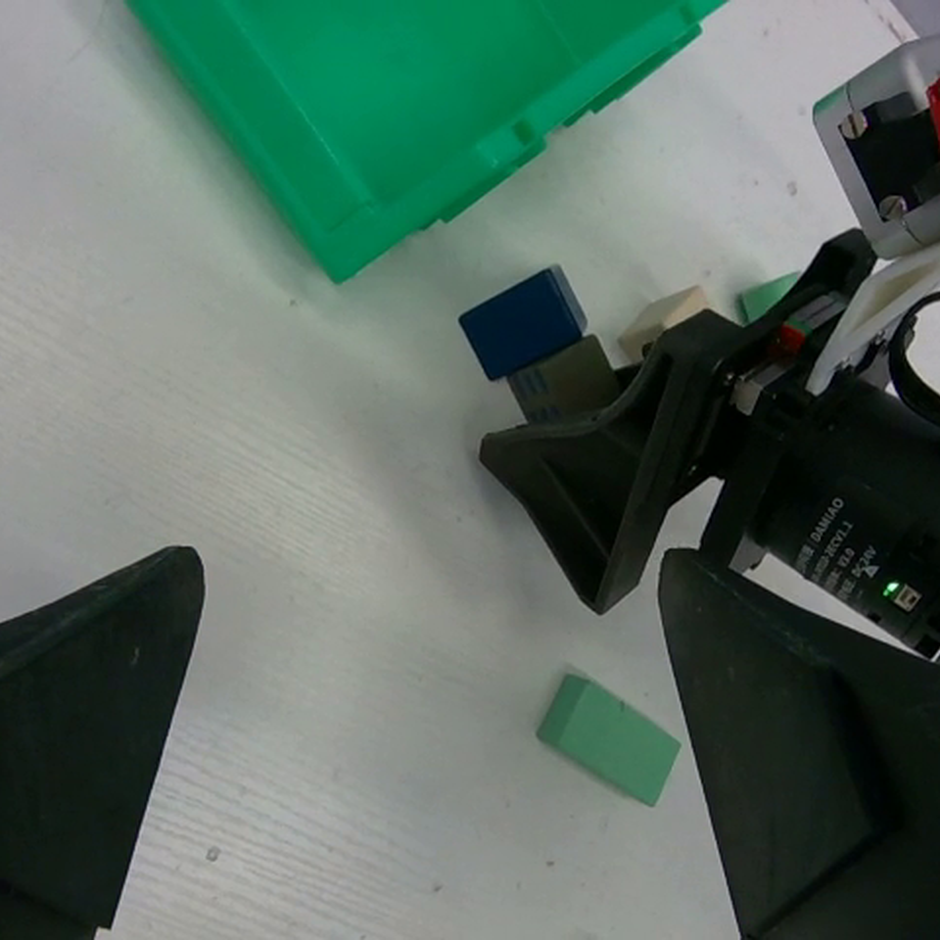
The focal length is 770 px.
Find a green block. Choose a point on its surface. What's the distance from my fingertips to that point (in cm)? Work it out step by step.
Where the fingertips would meet: pixel (422, 602), depth ≈ 14.8 cm
Green block: pixel (610, 737), depth ≈ 30.5 cm
Forward = object depth − fingertip depth = 30.5 − 14.8 = 15.7 cm
Right of the fingertips ≈ 6.6 cm
Down from the fingertips ≈ 8.0 cm
Straight-line distance = √(forward² + right² + down²) = √(15.7² + 6.6² + 8.0²) = 18.8 cm
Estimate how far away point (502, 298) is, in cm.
29.6
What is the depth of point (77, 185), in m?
0.240
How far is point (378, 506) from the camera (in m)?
0.280
